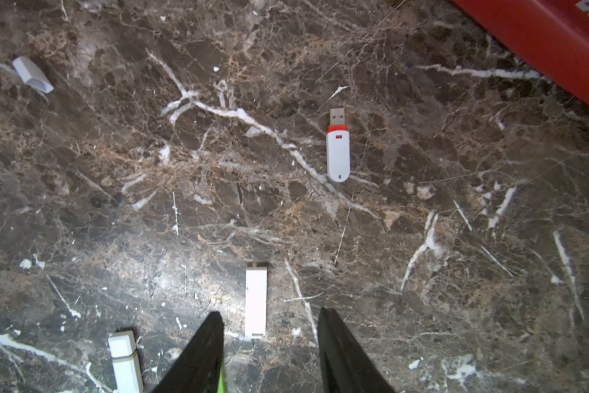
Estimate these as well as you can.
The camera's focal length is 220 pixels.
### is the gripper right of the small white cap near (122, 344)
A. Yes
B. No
A. Yes

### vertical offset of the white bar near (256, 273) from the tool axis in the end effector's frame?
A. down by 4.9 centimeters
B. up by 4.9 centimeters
A. down by 4.9 centimeters

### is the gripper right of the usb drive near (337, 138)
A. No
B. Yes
A. No

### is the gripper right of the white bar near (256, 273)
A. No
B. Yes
B. Yes

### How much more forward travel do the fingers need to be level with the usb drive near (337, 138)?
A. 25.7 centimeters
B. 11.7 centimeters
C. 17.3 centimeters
B. 11.7 centimeters

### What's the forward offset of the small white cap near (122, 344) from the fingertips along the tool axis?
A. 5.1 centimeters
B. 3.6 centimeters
A. 5.1 centimeters

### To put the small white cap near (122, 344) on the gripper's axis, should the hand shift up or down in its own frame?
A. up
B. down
B. down

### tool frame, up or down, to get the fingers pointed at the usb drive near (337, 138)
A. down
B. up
B. up

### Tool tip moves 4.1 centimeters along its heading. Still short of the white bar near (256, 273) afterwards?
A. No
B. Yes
B. Yes

